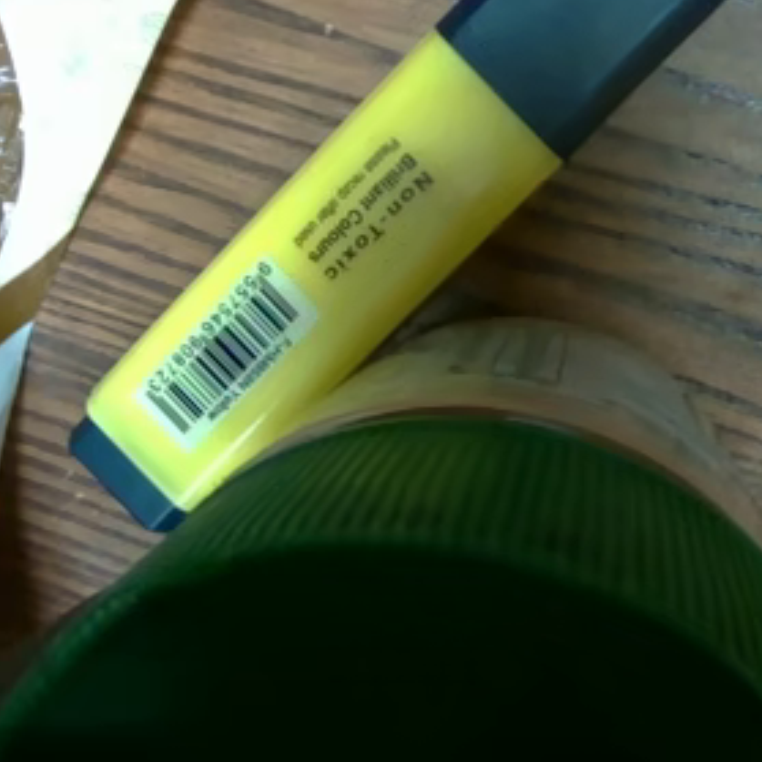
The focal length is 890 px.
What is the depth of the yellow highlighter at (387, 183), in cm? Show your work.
Actual size ≈ 2.4 cm
Edges: (336, 132), (463, 260)
Apparent size = √((463 - 336)² + (260 - 132)²) = 180 px
Depth = focal length × actual size / apparent size = 890 × 2.4 / 180 = 11.9 cm
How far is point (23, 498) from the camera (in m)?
0.148
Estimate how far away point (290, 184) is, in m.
0.121
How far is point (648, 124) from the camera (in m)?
0.127
